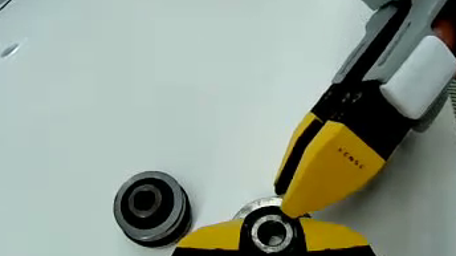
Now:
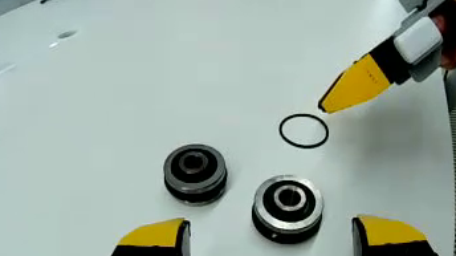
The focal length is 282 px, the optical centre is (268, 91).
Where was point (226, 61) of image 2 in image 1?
[174, 45]
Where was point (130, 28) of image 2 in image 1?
[71, 26]
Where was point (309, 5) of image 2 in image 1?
out of view
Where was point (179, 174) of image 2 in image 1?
[132, 219]
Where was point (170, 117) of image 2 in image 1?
[117, 133]
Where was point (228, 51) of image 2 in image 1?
[176, 31]
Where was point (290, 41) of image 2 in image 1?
[246, 6]
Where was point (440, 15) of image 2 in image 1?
moved
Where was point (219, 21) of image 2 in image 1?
out of view
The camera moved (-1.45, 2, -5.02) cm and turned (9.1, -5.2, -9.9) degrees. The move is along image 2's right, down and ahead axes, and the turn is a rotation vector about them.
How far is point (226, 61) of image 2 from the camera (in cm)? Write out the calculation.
In image 1: (174, 45)
Lens distortion: too large to triangulate
Depth ≈ 34.2 cm
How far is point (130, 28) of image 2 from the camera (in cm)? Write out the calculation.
In image 1: (71, 26)
Lens distortion: too large to triangulate
Depth ≈ 43.7 cm
